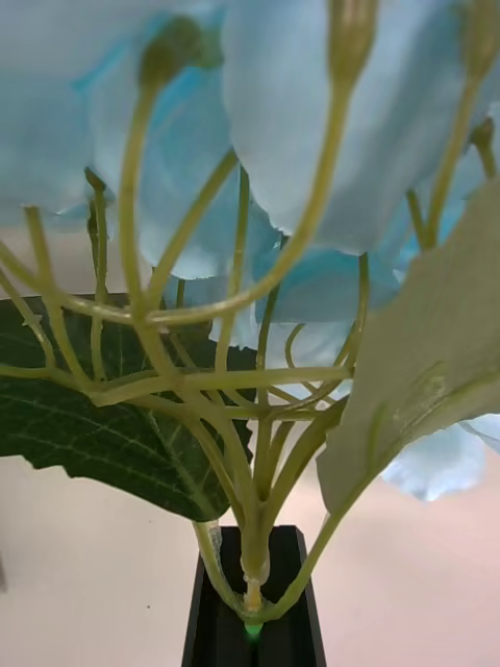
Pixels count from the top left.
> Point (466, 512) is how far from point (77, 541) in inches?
6.4 inches
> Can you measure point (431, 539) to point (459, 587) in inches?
0.9 inches
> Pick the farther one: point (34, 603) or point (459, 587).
Point (34, 603)
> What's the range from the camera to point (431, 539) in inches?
6.2 inches
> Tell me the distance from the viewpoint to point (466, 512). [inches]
6.1 inches
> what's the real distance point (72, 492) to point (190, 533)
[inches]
2.1 inches
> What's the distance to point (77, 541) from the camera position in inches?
7.0 inches
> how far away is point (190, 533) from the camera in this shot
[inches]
6.7 inches
